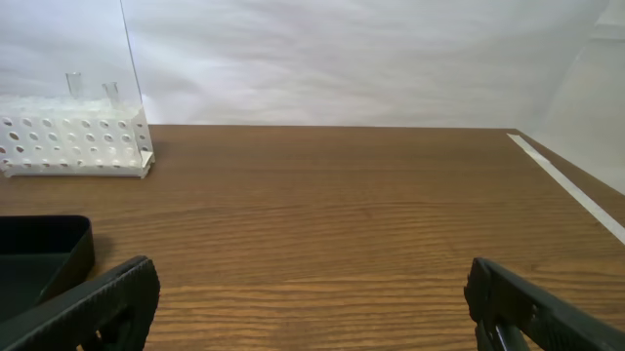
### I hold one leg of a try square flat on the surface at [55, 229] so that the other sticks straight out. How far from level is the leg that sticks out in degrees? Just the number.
9

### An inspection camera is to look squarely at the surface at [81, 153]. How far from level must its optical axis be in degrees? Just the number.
2

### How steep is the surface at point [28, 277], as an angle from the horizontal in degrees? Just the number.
1

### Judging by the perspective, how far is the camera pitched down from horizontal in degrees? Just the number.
32

